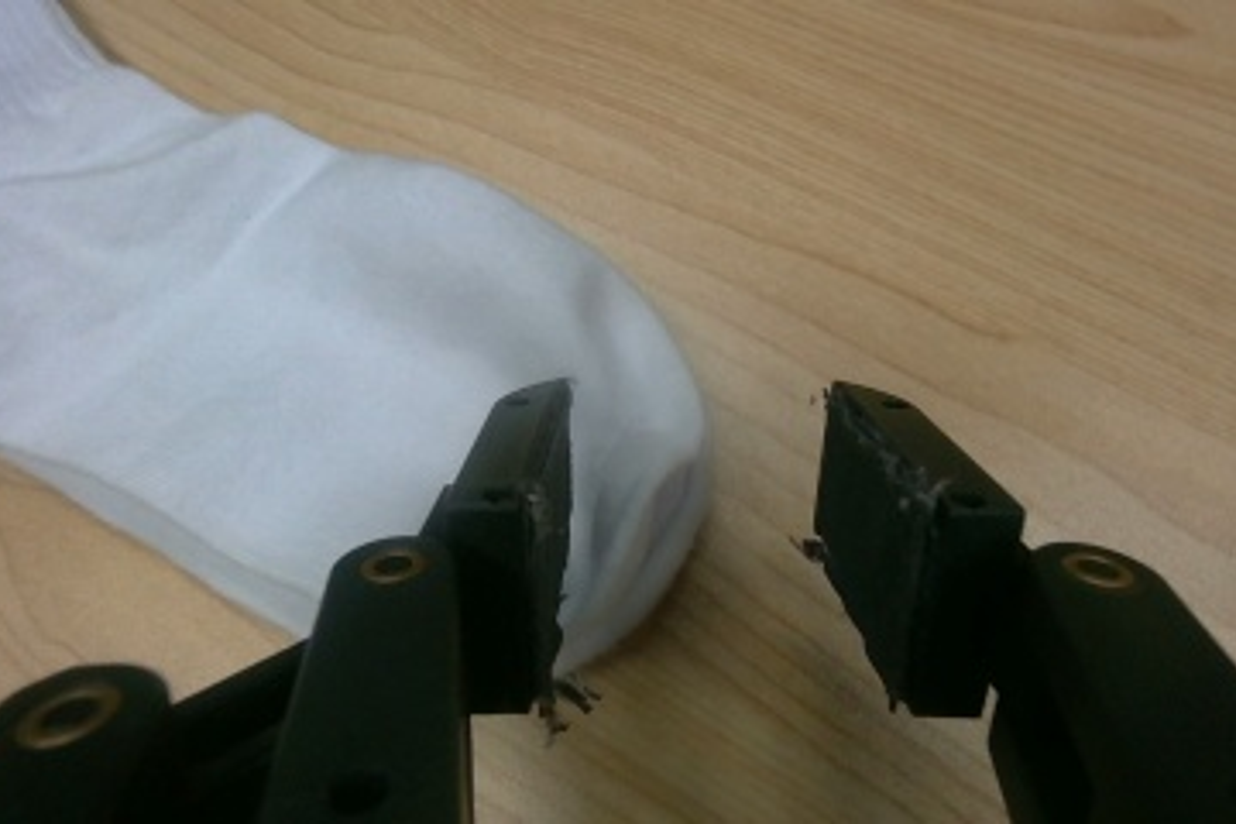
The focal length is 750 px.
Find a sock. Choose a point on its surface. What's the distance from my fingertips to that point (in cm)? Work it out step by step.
Where the fingertips would meet: pixel (682, 469), depth: about 11.2 cm
Sock: pixel (228, 314), depth: about 14.1 cm
Ahead = object depth - fingertip depth = 14.1 - 11.2 = 2.9 cm
Right of the fingertips: about -8.4 cm
Down from the fingertips: about -2.7 cm
Distance = sqrt(ahead^2 + right^2 + down^2) = sqrt(2.9^2 + (-8.4)^2 + (-2.7)^2) = 9.3 cm
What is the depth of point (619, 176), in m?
0.161
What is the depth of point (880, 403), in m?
0.094
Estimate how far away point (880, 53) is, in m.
0.170
